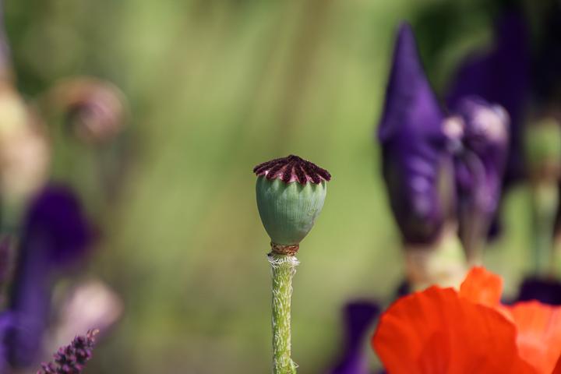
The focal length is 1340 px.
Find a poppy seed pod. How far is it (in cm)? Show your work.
Position in the image: (290, 199)
Endpoints: (285, 253), (294, 156)
Size in pixels = √((294 - 285)² + (253 - 156)²) = 97 px
Actual size ≈ 2.9 cm
Distance from the camera = focal length × actual size / size in pixels = 1340 × 2.9 / 97 = 40.1 cm
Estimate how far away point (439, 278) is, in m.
0.588
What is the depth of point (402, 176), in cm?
57.8
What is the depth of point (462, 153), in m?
0.589
